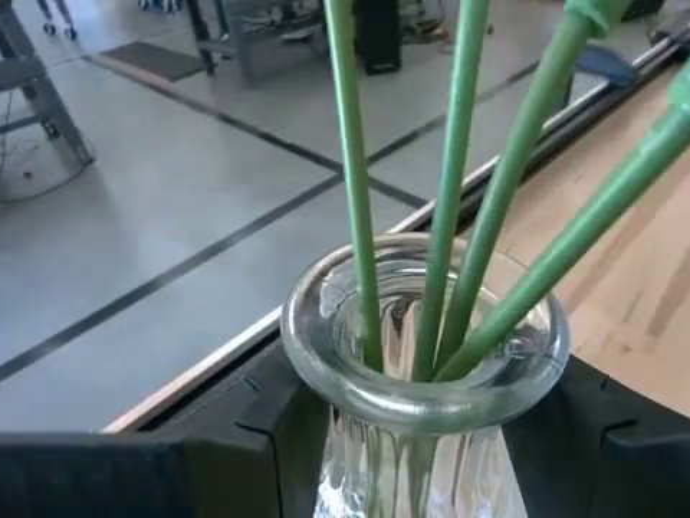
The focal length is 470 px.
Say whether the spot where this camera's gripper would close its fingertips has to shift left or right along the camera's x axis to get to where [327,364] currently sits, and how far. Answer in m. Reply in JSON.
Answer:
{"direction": "left", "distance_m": 0.019}

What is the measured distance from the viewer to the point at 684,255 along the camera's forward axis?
0.293 metres

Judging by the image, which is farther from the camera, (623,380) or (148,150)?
(148,150)

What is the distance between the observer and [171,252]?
6.430 feet

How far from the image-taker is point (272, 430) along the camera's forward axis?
6.1cm

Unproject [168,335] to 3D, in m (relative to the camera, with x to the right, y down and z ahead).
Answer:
(-0.586, 0.258, 1.587)

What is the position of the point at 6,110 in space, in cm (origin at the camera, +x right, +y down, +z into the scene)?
(-182.8, -80.4, 261.3)

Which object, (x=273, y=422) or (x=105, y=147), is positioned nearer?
(x=273, y=422)

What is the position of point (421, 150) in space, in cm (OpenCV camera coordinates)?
(40.3, -56.3, 241.0)

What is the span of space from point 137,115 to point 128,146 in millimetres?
507

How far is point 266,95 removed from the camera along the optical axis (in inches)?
127.47

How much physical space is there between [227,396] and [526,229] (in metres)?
0.309

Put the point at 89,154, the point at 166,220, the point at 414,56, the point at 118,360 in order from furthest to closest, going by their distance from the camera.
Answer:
1. the point at 414,56
2. the point at 89,154
3. the point at 166,220
4. the point at 118,360

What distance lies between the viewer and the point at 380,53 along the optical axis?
3.293 metres

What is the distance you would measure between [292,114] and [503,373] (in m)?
3.025

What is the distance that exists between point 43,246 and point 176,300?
84.1cm

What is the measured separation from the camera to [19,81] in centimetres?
225.9

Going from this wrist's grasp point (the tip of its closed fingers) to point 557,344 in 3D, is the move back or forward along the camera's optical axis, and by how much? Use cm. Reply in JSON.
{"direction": "back", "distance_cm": 2.9}

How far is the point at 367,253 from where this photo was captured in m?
0.087

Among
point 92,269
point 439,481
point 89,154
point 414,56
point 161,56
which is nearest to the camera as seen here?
point 439,481

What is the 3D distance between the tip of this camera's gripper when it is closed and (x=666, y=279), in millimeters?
252

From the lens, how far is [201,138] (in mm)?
2808

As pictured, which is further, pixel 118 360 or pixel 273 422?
pixel 118 360

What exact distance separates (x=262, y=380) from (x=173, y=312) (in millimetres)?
1714

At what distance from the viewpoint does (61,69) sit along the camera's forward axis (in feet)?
14.211

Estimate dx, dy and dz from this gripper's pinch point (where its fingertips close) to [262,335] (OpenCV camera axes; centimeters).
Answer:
(-6.4, 2.4, 16.3)

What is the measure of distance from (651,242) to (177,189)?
2.340 metres
